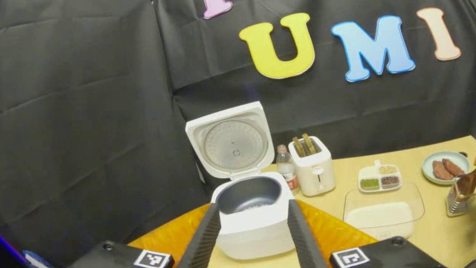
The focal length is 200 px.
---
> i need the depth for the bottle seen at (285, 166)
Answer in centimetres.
72.3 centimeters
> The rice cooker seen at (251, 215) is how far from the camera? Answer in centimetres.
44.3 centimeters
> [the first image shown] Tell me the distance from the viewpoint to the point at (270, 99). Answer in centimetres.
99.4 centimeters
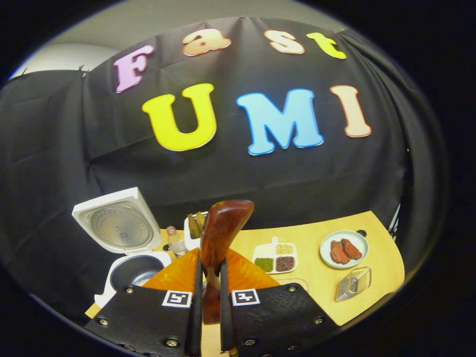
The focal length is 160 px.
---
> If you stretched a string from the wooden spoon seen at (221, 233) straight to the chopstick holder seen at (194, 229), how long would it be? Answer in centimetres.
43.2 centimeters
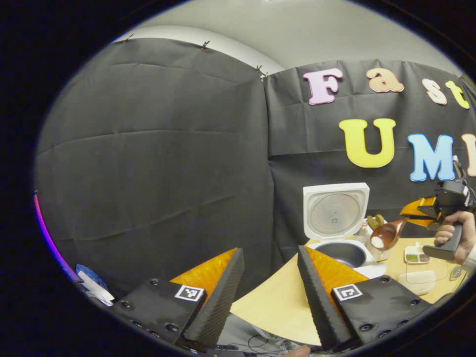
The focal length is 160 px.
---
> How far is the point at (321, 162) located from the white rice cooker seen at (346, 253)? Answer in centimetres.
67.0 centimeters
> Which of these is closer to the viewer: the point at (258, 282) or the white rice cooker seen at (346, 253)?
The white rice cooker seen at (346, 253)
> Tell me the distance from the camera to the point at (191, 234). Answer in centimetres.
72.8 centimeters
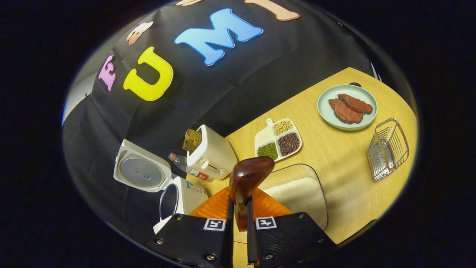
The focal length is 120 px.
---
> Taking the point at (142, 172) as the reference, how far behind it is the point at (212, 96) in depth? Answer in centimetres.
23.7 centimeters
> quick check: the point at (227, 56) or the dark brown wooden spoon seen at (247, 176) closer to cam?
The dark brown wooden spoon seen at (247, 176)
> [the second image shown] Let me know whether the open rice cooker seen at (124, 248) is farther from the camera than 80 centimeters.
No
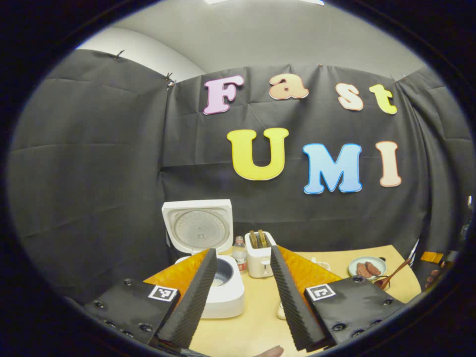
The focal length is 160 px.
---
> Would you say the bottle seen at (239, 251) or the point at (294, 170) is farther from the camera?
The point at (294, 170)
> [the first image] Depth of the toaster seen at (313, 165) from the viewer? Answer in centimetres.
64.1 centimeters
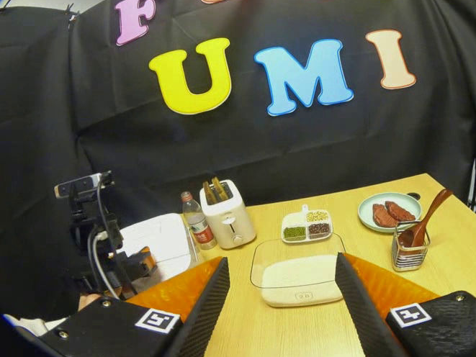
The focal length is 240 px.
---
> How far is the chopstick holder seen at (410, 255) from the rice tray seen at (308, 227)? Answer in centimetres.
33.6 centimeters
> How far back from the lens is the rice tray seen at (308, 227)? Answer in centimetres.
66.7 centimeters
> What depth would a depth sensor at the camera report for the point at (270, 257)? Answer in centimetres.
60.6 centimeters
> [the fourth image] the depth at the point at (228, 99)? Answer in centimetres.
55.9 centimeters
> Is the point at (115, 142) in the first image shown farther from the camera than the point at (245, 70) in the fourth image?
Yes
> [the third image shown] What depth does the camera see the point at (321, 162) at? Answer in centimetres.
91.6 centimeters
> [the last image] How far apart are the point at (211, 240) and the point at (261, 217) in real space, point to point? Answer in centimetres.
20.9 centimeters
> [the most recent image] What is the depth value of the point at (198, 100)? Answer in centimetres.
81.6 centimeters
